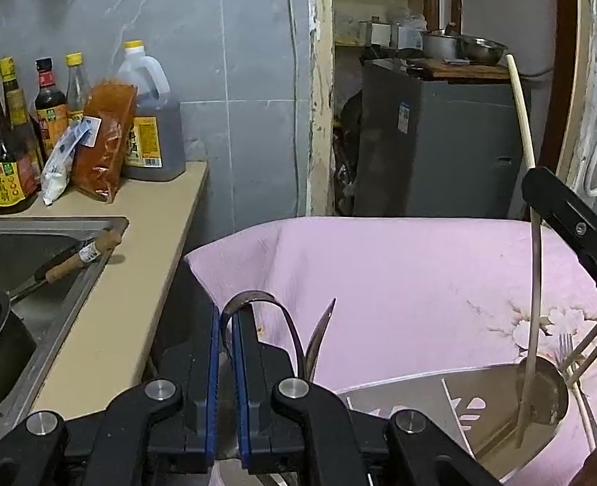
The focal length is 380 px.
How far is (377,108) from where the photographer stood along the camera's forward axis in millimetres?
1387

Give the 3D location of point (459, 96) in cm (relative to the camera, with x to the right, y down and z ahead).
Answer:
(52.7, -44.3, 106.5)

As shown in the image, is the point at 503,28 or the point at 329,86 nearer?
the point at 329,86

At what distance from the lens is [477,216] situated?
1340mm

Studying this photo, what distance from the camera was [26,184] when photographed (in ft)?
1.74

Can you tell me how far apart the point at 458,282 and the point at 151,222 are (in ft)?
1.42

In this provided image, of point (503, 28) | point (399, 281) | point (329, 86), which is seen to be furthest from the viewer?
point (503, 28)

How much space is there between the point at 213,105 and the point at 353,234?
393 mm

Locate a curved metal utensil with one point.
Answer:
[241, 300]

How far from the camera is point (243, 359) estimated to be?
9.4 cm

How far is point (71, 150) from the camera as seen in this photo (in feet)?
1.82

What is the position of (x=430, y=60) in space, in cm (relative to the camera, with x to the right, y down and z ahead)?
(50.8, -64.2, 121.8)

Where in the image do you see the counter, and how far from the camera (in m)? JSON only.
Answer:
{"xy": [131, 282], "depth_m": 0.410}

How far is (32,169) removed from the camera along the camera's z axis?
548 millimetres

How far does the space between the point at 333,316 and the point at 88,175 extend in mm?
467

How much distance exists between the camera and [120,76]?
55.8cm

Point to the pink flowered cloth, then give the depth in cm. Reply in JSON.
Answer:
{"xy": [415, 282], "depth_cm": 43.9}

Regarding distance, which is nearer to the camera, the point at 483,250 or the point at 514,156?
the point at 483,250

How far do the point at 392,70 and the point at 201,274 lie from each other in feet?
3.56

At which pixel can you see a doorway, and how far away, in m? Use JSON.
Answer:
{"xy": [446, 35], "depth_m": 1.231}

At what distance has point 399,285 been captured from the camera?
1.417ft
